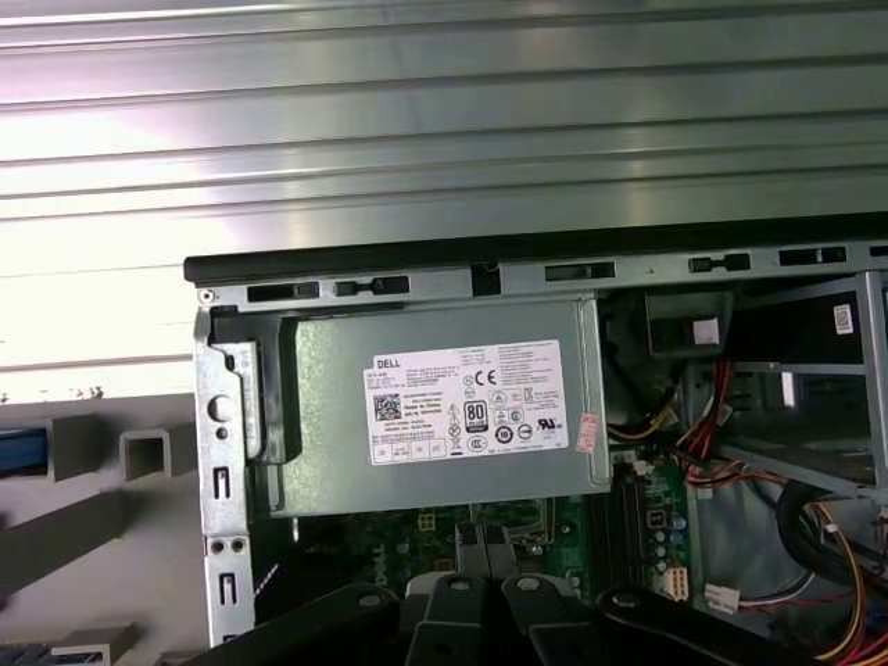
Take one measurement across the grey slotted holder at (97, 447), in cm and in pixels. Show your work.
Physical size: about 3.8 cm
Edge pixels: (55, 417), (57, 481)
Size in the image = sqrt((57 - 55)^2 + (481 - 417)^2) = 64 px
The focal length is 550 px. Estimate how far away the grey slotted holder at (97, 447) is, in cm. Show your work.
Depth = focal length * physical size / size in the image = 550 * 3.8 / 64 = 32.7 cm
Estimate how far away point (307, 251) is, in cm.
20.7
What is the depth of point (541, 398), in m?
0.215
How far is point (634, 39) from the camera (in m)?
0.388
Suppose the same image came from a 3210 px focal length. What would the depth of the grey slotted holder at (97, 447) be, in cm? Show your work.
Depth = focal length * physical size / size in the image = 3210 * 3.8 / 64 = 190.6 cm
